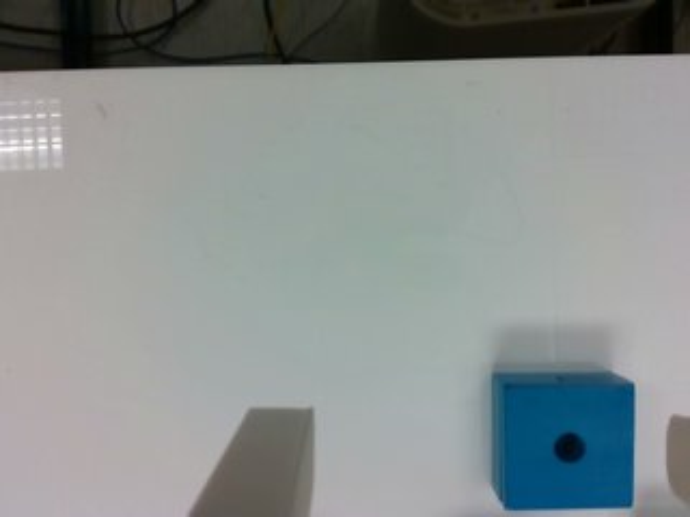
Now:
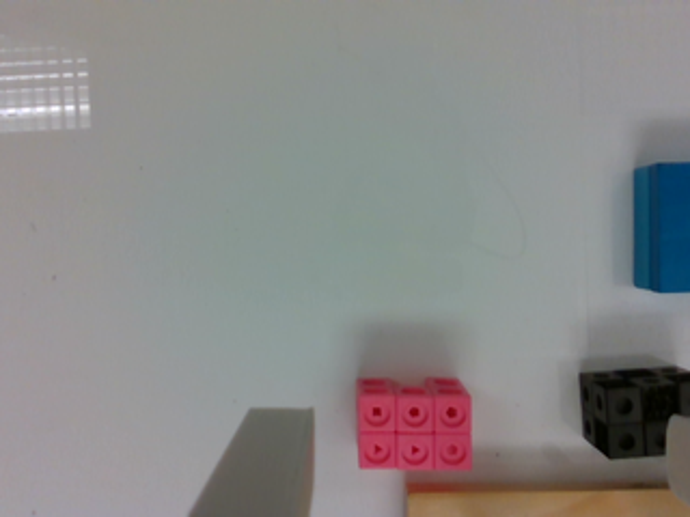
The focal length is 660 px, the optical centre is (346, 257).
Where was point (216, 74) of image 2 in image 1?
[83, 280]
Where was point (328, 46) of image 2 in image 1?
[194, 253]
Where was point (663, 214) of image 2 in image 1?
[508, 434]
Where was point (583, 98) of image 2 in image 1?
[442, 304]
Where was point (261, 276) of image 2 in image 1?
[127, 478]
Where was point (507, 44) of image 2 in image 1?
[368, 252]
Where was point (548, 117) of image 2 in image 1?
[409, 322]
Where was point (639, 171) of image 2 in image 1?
[494, 379]
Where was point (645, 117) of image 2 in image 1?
[503, 323]
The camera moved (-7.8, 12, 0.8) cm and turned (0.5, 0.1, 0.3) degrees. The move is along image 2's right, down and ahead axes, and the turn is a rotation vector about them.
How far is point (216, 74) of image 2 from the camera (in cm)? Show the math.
Same point in image 1: (83, 280)
Lens distortion: small
Corrected for the turn = (83, 280) rotated by (-0.5, -0.1, -0.3) degrees = (82, 287)
Shift in y = 287 − 74 = 213 px
Pixels from centre = 287 − 257 = 30 px
Depth = (focal length × move down − pixels from centre × move ahead) / shift = (660 × 12 − 30 × 0.8) / 213 = (7920 − 24) / 213 = 7896 / 213 = 37.1 cm
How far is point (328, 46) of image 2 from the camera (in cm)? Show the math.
Same point in image 1: (194, 253)
Lens distortion: small
Corrected for the turn = (194, 253) rotated by (-0.5, -0.1, -0.3) degrees = (193, 260)
Shift in y = 260 − 46 = 214 px
Pixels from centre = 260 − 257 = 3 px
Depth = (focal length × move down − pixels from centre × move ahead) / shift = (660 × 12 − 3 × 0.8) / 214 = (7920 − 2.4) / 214 = 7917.6 / 214 = 37.0 cm
